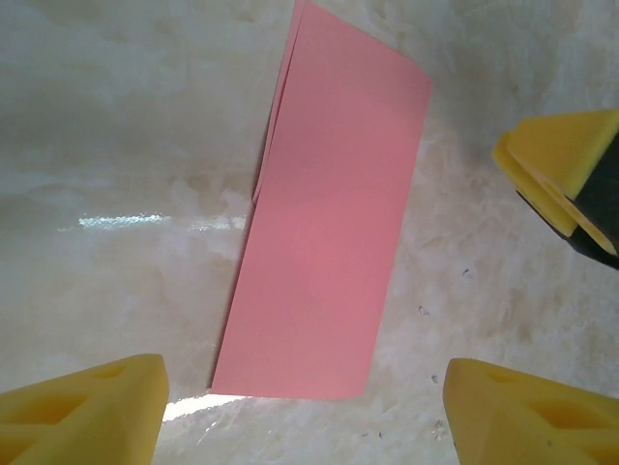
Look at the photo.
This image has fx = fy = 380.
- camera-to-spot at <517, 316> distance: 33.2 cm.
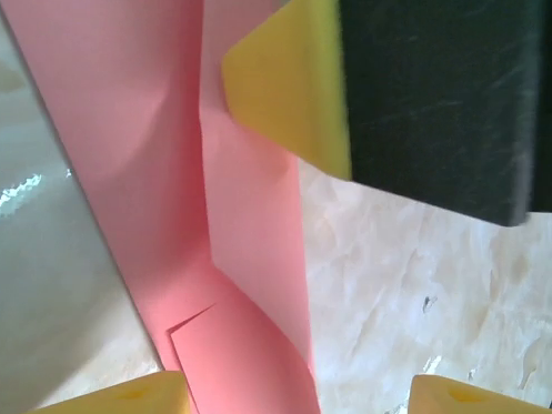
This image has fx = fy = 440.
- camera-to-spot at <452, 224> distance: 21.7 cm.
